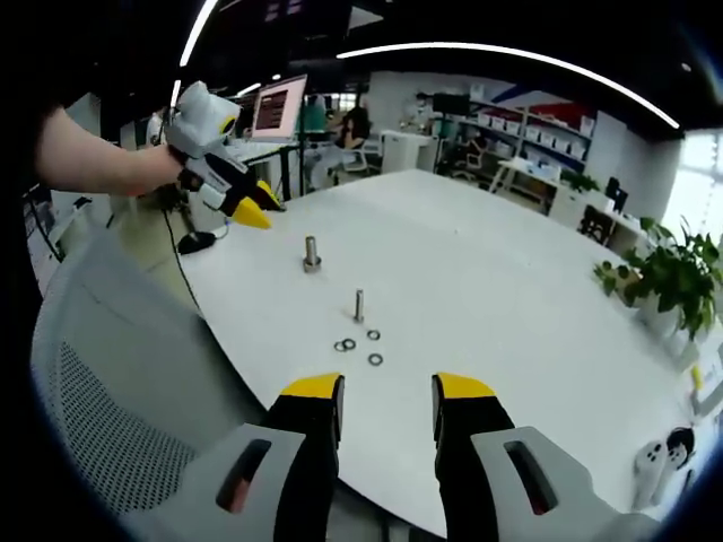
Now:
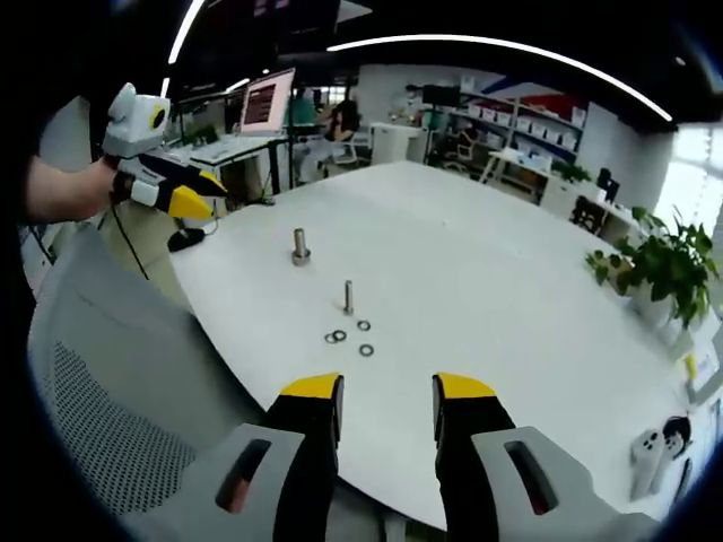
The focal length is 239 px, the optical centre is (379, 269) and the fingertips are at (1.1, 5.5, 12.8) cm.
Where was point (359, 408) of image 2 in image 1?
[365, 414]
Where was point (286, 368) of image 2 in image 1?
[292, 373]
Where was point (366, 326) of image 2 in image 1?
[376, 336]
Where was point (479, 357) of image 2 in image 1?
[484, 364]
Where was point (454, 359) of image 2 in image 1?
[457, 363]
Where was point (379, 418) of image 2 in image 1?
[383, 424]
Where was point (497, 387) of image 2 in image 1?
[497, 388]
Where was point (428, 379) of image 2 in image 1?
[428, 380]
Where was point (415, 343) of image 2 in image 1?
[422, 352]
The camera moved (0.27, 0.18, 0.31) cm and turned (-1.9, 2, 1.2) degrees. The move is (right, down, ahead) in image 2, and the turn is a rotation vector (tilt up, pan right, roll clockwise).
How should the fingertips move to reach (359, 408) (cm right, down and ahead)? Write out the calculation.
In image 1: (365, 414)
Lens distortion: too large to triangulate
Depth ≈ 23.7 cm
Right of the camera ≈ -2.2 cm
Down from the camera ≈ 15.7 cm
From the fingertips = (right, down, depth) − fingertips = (-2.2, 15.7, 23.7) − (1.1, 5.5, 12.8) = (-3.3, 10.2, 10.9) cm
Would the fingertips close on that exact spot? no
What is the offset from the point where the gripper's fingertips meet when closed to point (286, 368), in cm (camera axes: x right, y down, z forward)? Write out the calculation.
In image 1: (292, 373)
Lens distortion: too large to triangulate
Depth ≈ 26.5 cm
Right of the camera ≈ -11.6 cm
Down from the camera ≈ 12.4 cm
From the fingertips = (right, down, depth) − fingertips = (-11.6, 12.4, 26.5) − (1.1, 5.5, 12.8) = (-12.7, 6.9, 13.7) cm
Would the fingertips close on that exact spot? no
